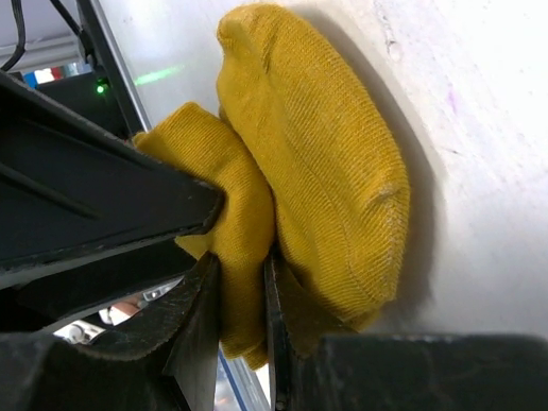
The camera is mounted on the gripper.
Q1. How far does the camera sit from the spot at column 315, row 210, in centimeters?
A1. About 9.8 centimeters from the camera.

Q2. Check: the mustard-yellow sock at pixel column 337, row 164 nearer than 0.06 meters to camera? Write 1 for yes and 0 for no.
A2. 0

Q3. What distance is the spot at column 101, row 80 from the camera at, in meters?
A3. Somewhere near 0.350 meters.

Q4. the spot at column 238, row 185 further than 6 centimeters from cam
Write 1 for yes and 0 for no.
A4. 1

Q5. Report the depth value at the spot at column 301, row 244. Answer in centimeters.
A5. It's 11.4 centimeters away.

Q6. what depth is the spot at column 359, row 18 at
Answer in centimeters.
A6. Its depth is about 7.7 centimeters.

